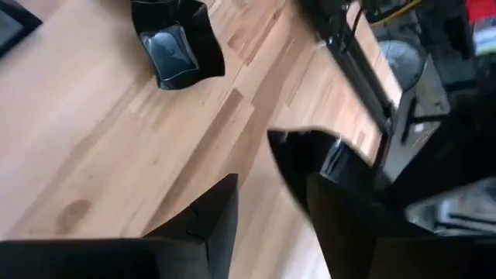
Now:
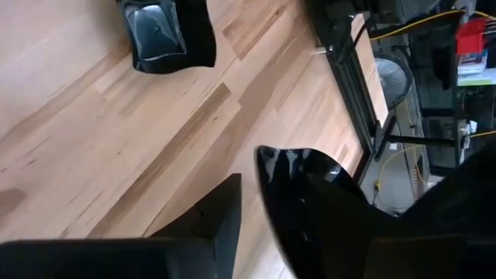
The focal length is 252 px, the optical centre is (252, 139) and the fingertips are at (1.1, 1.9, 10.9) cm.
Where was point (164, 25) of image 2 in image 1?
[175, 49]
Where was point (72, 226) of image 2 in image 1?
[128, 226]
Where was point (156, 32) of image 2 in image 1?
[170, 54]
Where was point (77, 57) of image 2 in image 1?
[113, 86]
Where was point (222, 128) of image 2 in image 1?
[240, 129]
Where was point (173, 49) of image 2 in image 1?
[186, 67]
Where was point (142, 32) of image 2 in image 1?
[158, 57]
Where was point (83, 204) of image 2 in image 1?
[134, 208]
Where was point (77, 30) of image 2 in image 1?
[109, 65]
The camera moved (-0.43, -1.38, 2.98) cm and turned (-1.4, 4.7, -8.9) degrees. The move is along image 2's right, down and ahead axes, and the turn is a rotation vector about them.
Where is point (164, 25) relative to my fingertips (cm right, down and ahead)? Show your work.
Match in image 1: (175, 49)
Lens distortion: small
Without the rotation = (175, 49) rotated by (1.4, -4.7, 8.9) degrees = (167, 27)
Parallax in x = 167 - 164 = 3 px, too small to triangulate
Depth by eye ≈ 23.2 cm
Right of the camera = (x - centre x) × depth / focal length = (164 - 252) × 23.2 / 252 = -8.1 cm
Down from the camera = (y - centre y) × depth / focal length = (25 - 139) × 23.2 / 252 = -10.5 cm
From the fingertips = (right, down, depth) - fingertips = (-8.1, -10.5, 23.2) - (1.1, 1.9, 10.9) = (-9.2, -12.4, 12.3) cm
Between the fingers? no
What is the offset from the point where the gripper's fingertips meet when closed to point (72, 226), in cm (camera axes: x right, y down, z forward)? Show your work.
Match in image 1: (128, 226)
Lens distortion: small
Without the rotation = (128, 226) rotated by (1.4, -4.7, 8.9) degrees = (90, 201)
Parallax in y = 201 - 226 = -25 px
Pixels from centre = 201 - 139 = 62 px
Depth = (focal length × move down - pixels from centre × move ahead) / parallax = (252 × (-1.38) - 62 × 2.98) / (-25) = (-347.76 - 184.76) / (-25) = -532.52 / (-25) = 21.3 cm
Right of the camera ≈ -15.5 cm
Down from the camera ≈ 7.5 cm
From the fingertips = (right, down, depth) - fingertips = (-15.5, 7.5, 21.3) - (1.1, 1.9, 10.9) = (-16.6, 5.6, 10.4) cm
Between the fingers? no
